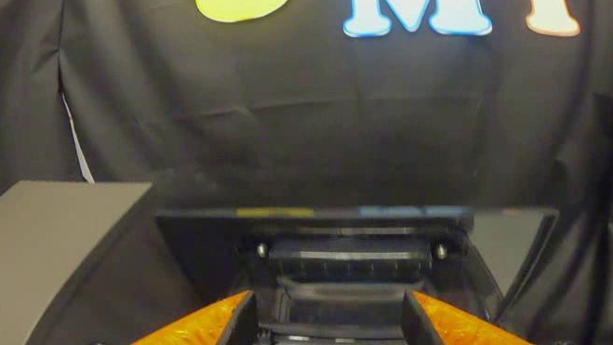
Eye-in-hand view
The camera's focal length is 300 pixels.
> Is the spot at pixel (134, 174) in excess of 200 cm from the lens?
no
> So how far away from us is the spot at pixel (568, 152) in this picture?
Looks like 62.8 cm.
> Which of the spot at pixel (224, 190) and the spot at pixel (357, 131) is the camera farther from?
It would be the spot at pixel (224, 190).
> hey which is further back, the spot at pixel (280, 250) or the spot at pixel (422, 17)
The spot at pixel (422, 17) is deeper.
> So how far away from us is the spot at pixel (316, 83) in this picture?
The camera is 71.2 cm from the spot at pixel (316, 83).
